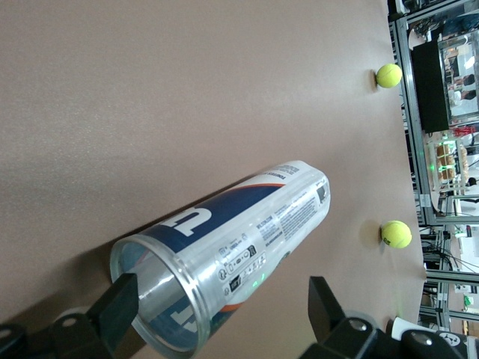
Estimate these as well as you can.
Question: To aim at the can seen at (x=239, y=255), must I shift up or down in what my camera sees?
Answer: up

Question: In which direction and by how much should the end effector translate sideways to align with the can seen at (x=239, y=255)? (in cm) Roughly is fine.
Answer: 1 to the right

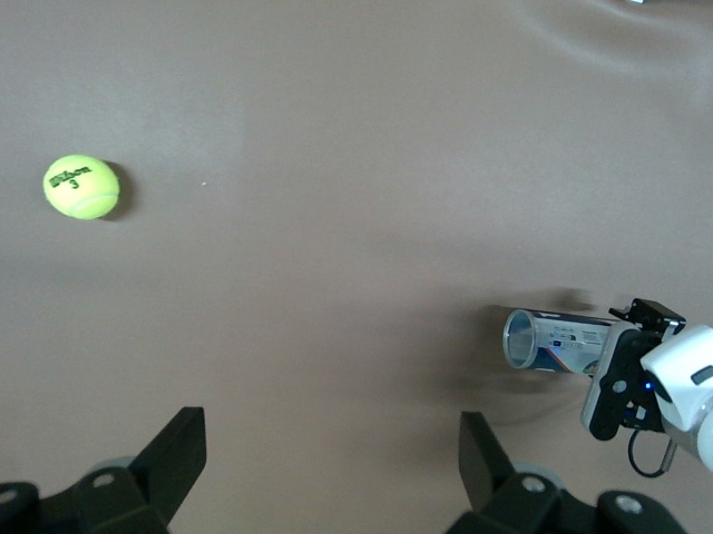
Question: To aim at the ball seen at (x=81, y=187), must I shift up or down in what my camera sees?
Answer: up

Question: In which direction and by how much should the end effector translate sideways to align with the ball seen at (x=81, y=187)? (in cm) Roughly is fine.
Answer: 28 to the left

